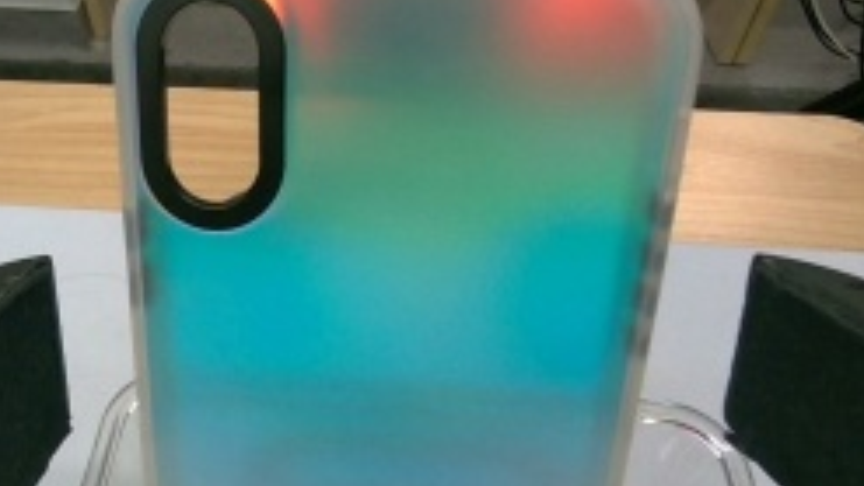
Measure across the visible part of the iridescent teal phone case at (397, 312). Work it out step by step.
True size ≈ 7.4 cm
Edge pixels: (129, 278), (646, 344)
Size in the image = √((646 − 129)² + (344 − 278)²) = 521 px
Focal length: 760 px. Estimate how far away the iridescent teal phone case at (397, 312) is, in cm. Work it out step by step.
Distance from the camera = focal length × true size ÷ size in the image = 760 × 7.4 ÷ 521 = 10.8 cm
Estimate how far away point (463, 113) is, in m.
0.096
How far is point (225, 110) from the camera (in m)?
0.317
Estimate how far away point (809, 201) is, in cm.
28.3
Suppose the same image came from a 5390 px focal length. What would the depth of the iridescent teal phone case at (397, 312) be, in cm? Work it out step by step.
Distance from the camera = focal length × true size ÷ size in the image = 5390 × 7.4 ÷ 521 = 76.6 cm
